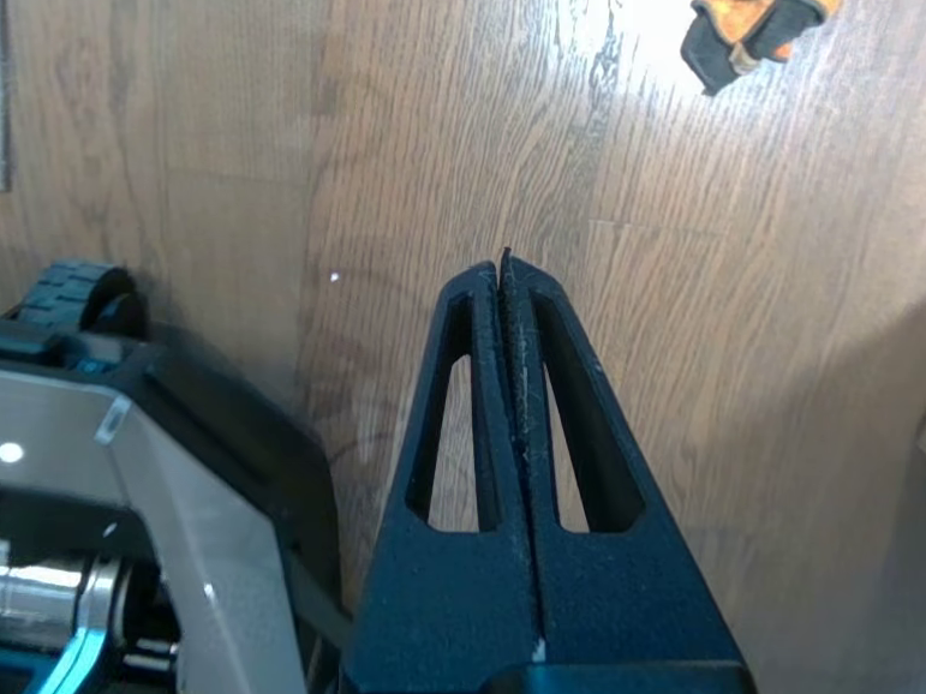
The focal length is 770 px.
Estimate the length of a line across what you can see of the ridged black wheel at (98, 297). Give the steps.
Actual size ~ 10.4 cm
Endpoints: (31, 290), (144, 303)
Size in the image = sqrt((144 - 31)**2 + (303 - 290)**2) = 114 px
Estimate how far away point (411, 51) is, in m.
0.648
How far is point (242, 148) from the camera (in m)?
0.688
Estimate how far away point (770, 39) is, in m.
0.586
